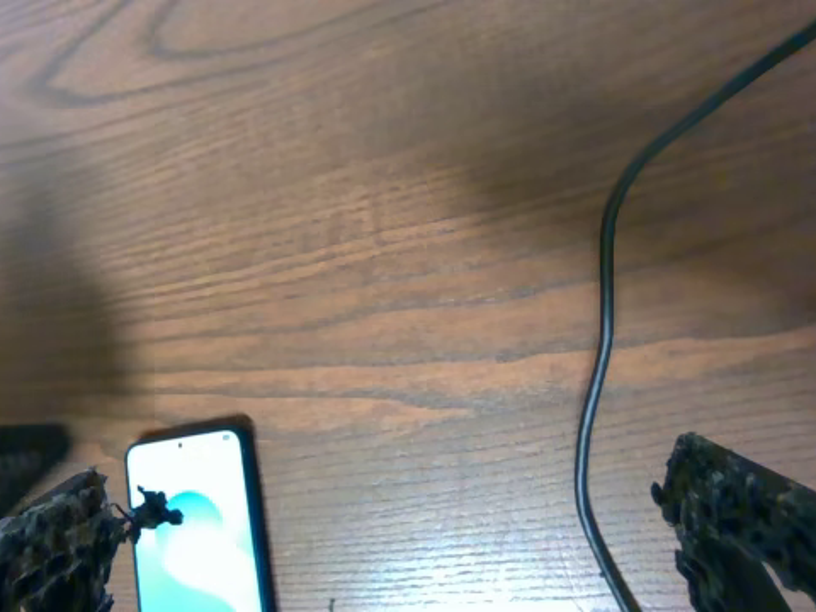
Prompt: Which way is the phone from the gripper, left or right?
Response: Left.

Prompt: What's the along-axis gap between the gripper tips and the phone?
Response: 120 mm.

Prompt: My hand camera: how far up or down to the phone from my aim?
Response: 154 mm down.

